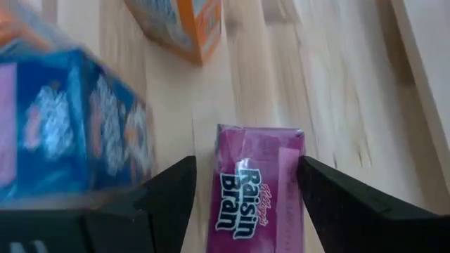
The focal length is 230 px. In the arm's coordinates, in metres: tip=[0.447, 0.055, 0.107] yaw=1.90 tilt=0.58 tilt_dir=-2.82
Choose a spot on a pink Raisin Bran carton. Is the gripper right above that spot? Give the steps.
Pink Raisin Bran carton: pixel (256, 210)
Going straight down, the gripper lands at: (247, 165)
Gap right in the image ≈ 0.004 m
Gap up in the image ≈ -0.020 m
Image right, in the arm's axes = (cos(yaw), sin(yaw)) = (cos(1.90), sin(1.90)) = (-0.323, 0.946)
Image up, in the arm's axes = (-sin(yaw), cos(yaw)) = (-0.946, -0.323)
Move = gap right × image right + gap up × image up = 0.004 × (-0.323, 0.946) + (-0.020) × (-0.946, -0.323) = (0.018, 0.010) m
New position = tip + move = (0.447, 0.055) + (0.018, 0.010) = (0.465, 0.065) m
Distance to move = √(0.018² + 0.010²) = 0.021 m
Lined up (within 0.02 m)? 0.021 ≥ 0.02, so no
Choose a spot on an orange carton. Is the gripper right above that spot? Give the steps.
Orange carton: pixel (178, 22)
Going straight down, the gripper lands at: (247, 165)
Gap right in the image ≈ -0.046 m
Gap up in the image ≈ 0.108 m
Image right, in the arm's axes = (cos(yaw), sin(yaw)) = (cos(1.90), sin(1.90)) = (-0.323, 0.946)
Image up, in the arm's axes = (-sin(yaw), cos(yaw)) = (-0.946, -0.323)
Move = gap right × image right + gap up × image up = -0.046 × (-0.323, 0.946) + 0.108 × (-0.946, -0.323) = (-0.087, -0.078) m
New position = tip + move = (0.447, 0.055) + (-0.087, -0.078) = (0.360, -0.023) m
Distance to move = √((-0.087)² + (-0.078)²) = 0.117 m
Lined up (within 0.02 m)? 0.117 ≥ 0.02, so no
